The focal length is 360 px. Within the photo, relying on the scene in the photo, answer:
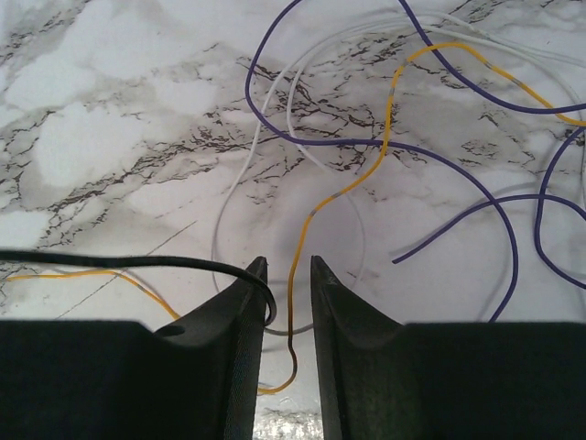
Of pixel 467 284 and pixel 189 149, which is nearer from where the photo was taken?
pixel 467 284

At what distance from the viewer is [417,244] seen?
0.155m

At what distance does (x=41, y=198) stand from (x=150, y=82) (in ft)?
0.278

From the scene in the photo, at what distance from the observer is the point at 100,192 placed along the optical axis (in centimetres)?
18.2

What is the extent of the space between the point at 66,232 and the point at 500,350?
0.676 ft

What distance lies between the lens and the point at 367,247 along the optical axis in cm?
15.8

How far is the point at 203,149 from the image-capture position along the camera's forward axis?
173 millimetres

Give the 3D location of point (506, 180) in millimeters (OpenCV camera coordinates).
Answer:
(88, -17, 149)

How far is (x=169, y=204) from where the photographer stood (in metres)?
0.175

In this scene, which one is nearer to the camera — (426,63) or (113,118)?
(426,63)

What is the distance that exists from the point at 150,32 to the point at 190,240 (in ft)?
0.350

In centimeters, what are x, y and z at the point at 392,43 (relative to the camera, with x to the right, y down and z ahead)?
(4.3, -7.9, 15.8)

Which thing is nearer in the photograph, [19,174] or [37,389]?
[37,389]

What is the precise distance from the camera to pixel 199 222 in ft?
0.566

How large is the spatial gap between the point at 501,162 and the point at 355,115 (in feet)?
0.212

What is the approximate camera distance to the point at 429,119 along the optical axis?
0.155 meters

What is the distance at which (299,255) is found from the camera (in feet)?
0.537

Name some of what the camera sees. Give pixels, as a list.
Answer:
- wires [366,142]
